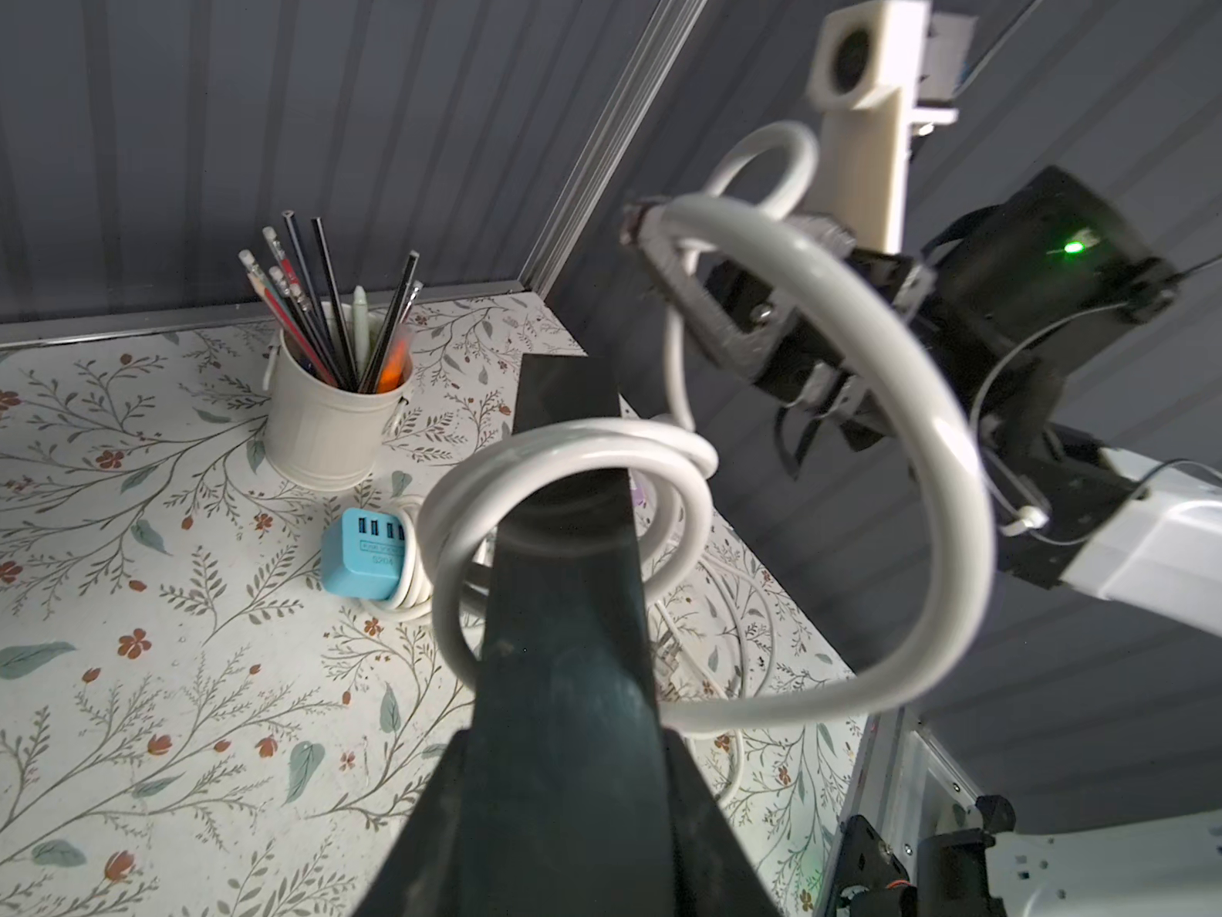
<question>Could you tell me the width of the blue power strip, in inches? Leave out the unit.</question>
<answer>2.1</answer>
